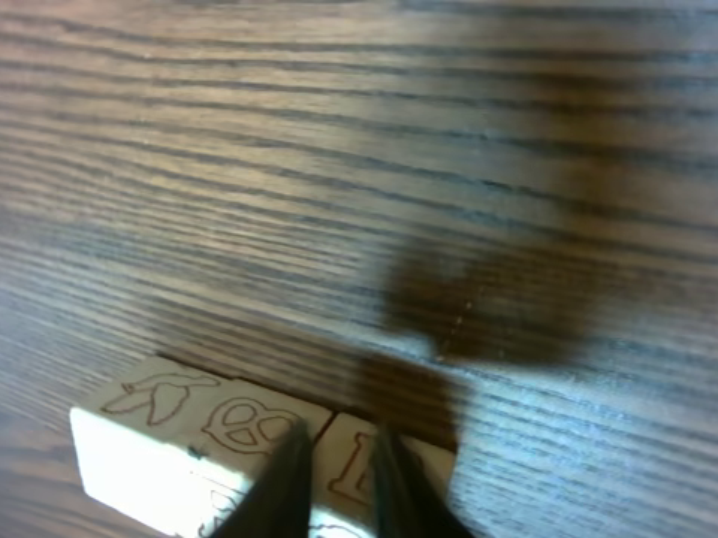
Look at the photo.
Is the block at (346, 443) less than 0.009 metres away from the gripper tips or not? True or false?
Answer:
False.
